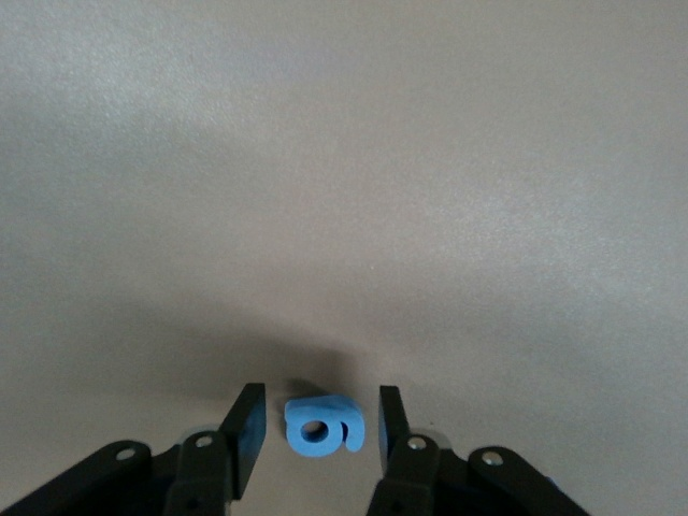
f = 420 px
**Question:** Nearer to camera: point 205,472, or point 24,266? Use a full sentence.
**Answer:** When point 205,472 and point 24,266 are compared by distance to the camera, the closer is point 205,472.

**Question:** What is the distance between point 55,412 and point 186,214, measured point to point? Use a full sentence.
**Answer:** Point 55,412 and point 186,214 sit about 4.0 inches from each other.

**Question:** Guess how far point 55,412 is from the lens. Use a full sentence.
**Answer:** The distance between the lens and point 55,412 is 6.9 inches.

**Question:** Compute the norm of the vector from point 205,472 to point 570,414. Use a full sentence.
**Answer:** The Euclidean distance from point 205,472 to point 570,414 measures 6.4 inches.

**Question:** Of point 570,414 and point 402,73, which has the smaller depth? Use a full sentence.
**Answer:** Depth-wise, of point 570,414 and point 402,73, the nearer is point 402,73.

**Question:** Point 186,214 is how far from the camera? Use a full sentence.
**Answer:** From the viewpoint of this photo, point 186,214 is 6.5 inches away.

